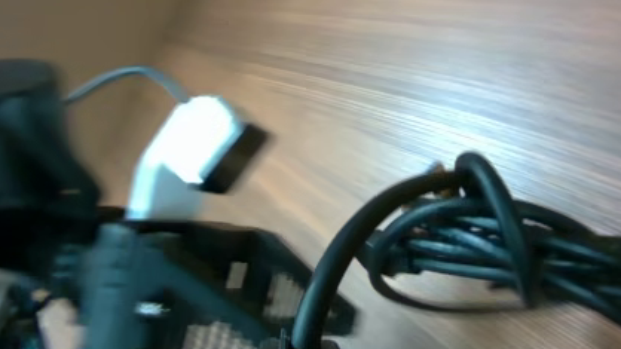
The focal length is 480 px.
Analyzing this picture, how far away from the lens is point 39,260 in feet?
0.791

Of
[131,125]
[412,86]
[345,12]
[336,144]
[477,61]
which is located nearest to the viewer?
[477,61]

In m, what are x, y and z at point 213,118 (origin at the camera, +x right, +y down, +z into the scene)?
(-0.046, -0.027, 0.228)

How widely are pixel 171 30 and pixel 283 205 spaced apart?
0.507 metres

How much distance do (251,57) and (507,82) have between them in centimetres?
35.1

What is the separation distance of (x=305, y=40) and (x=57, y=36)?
450 mm

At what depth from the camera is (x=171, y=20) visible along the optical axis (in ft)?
2.754

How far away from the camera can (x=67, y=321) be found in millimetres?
719

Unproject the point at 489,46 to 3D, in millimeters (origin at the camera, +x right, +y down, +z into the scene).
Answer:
(139, -99, 378)

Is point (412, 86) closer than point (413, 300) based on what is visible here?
No

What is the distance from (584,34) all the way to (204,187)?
275mm

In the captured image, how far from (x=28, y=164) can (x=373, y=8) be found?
365 mm

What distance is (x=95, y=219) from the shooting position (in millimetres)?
247

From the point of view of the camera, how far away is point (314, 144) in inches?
18.73

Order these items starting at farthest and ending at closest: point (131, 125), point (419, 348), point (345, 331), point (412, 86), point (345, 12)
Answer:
point (131, 125), point (345, 12), point (412, 86), point (419, 348), point (345, 331)

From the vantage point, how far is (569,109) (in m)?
0.318

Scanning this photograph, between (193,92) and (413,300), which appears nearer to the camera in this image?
(413,300)

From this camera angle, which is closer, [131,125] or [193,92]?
[193,92]

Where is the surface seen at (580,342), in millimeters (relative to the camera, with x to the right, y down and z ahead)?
(149, 93, 266)

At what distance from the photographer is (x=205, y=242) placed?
0.246m

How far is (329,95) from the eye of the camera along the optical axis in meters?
0.487

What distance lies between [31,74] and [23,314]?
2.247m

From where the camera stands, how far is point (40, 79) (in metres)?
0.231
